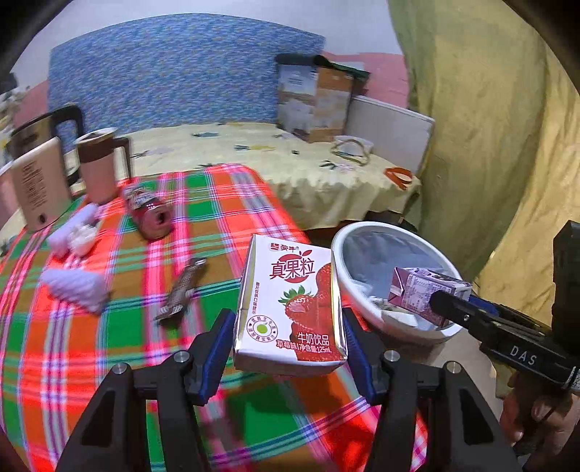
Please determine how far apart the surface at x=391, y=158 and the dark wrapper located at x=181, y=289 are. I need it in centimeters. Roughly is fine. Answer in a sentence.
A straight line from the surface at x=391, y=158 to the dark wrapper located at x=181, y=289 would be 129 cm long.
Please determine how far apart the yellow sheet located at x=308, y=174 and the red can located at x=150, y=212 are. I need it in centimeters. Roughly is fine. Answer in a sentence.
A straight line from the yellow sheet located at x=308, y=174 to the red can located at x=150, y=212 would be 58 cm long.
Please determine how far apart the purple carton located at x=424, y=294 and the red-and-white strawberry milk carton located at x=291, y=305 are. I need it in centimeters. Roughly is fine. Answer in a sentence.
A straight line from the purple carton located at x=424, y=294 to the red-and-white strawberry milk carton located at x=291, y=305 would be 13 cm long.
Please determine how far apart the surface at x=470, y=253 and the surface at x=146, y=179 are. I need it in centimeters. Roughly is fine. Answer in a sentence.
A straight line from the surface at x=470, y=253 to the surface at x=146, y=179 would be 123 cm long.
